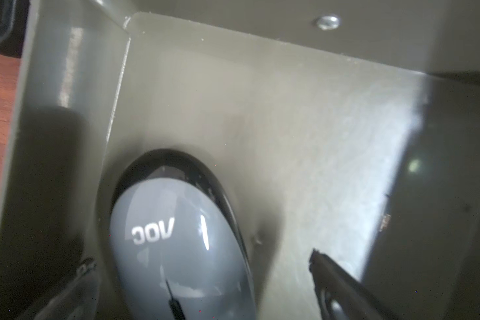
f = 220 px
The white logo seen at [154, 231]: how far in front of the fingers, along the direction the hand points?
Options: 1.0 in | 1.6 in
1.0 in

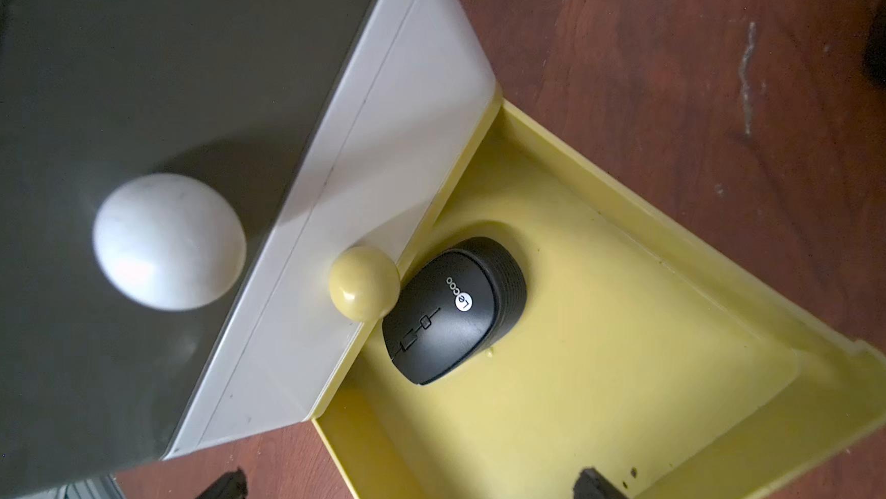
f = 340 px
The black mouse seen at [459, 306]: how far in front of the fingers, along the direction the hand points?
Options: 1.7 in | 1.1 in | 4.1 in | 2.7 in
4.1 in

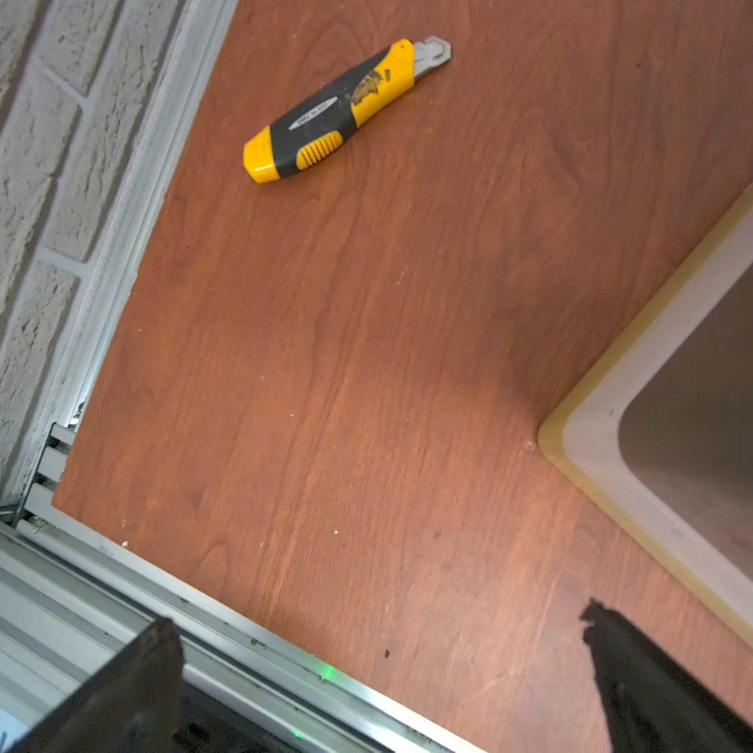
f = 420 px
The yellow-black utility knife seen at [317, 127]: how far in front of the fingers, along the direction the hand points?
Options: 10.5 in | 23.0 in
10.5 in

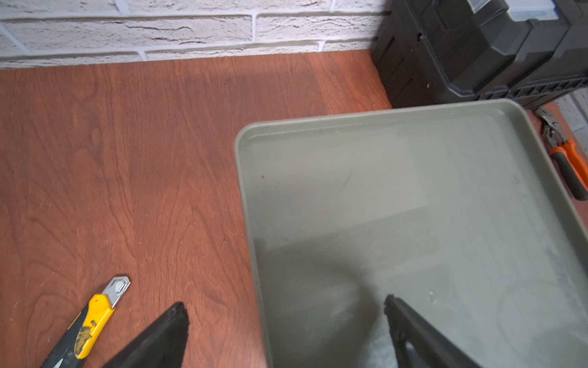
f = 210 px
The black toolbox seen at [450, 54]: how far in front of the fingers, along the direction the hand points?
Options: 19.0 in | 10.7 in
10.7 in

